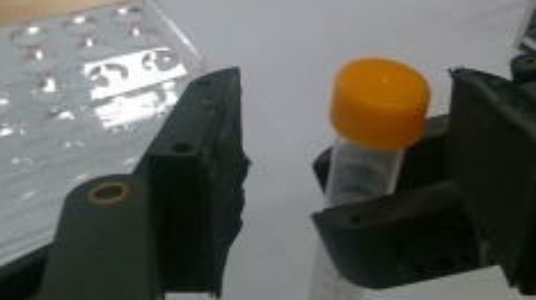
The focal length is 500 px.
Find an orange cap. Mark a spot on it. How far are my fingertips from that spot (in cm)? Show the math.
Where the fingertips would meet: at (337, 133), depth ≈ 11.4 cm
Orange cap: at (381, 92), depth ≈ 10.8 cm
Ahead = object depth - fingertip depth = 10.8 - 11.4 = -0.6 cm
Right of the fingertips ≈ 0.9 cm
Down from the fingertips ≈ -0.9 cm
Straight-line distance = sqrt(ahead^2 + right^2 + down^2) = sqrt((-0.6)^2 + 0.9^2 + (-0.9)^2) = 1.4 cm
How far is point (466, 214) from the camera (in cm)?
10.4
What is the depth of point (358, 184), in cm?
11.8
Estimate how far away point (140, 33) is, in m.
0.249
